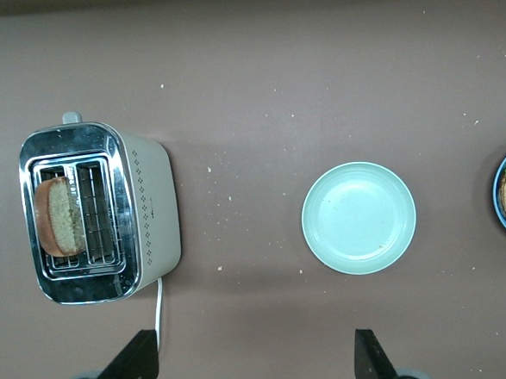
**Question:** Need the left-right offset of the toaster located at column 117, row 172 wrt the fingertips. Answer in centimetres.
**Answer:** 20.4 cm to the left

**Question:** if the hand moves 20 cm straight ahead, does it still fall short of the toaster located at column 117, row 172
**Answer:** yes

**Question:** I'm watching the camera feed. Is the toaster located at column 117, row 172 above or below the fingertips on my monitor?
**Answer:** above

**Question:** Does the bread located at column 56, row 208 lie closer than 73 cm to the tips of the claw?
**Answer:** yes

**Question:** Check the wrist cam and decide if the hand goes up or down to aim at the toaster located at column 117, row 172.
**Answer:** up

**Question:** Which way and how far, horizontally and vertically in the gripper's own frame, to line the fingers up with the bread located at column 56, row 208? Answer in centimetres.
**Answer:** 27.2 cm to the left, then 4.2 cm up

